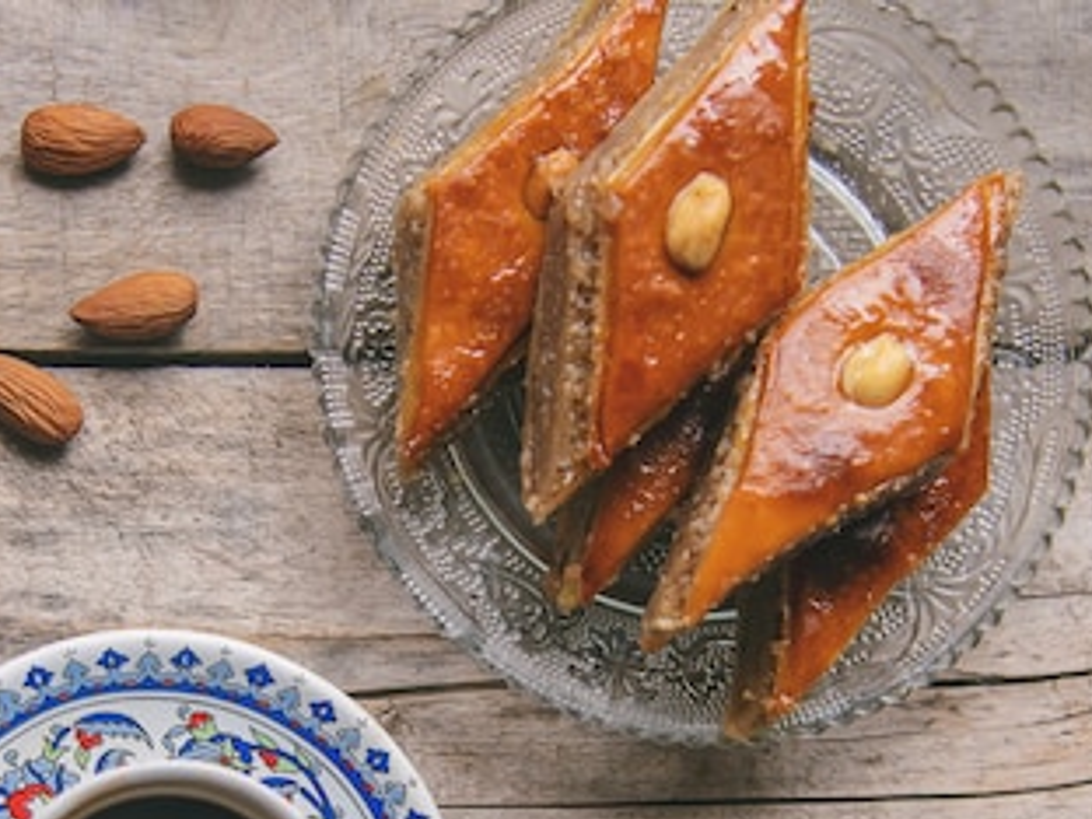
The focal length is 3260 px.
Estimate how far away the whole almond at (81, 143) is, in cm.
58.6
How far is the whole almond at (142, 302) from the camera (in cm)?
58.6
